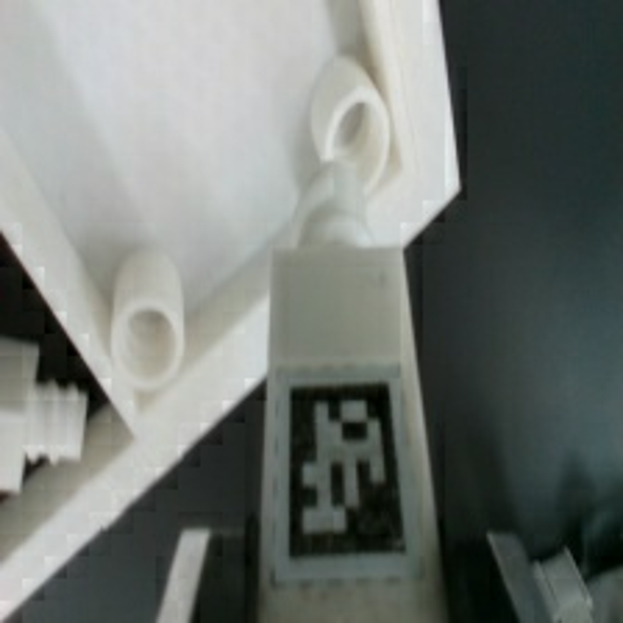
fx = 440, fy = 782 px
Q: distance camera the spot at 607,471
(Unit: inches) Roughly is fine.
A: around 18 inches
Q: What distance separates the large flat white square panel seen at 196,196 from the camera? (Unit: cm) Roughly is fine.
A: around 22 centimetres
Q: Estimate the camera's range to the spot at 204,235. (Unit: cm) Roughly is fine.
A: around 23 centimetres
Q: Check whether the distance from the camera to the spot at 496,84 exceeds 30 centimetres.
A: no
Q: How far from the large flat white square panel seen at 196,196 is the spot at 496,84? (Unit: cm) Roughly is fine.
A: around 17 centimetres
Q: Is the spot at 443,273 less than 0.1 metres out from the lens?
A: no
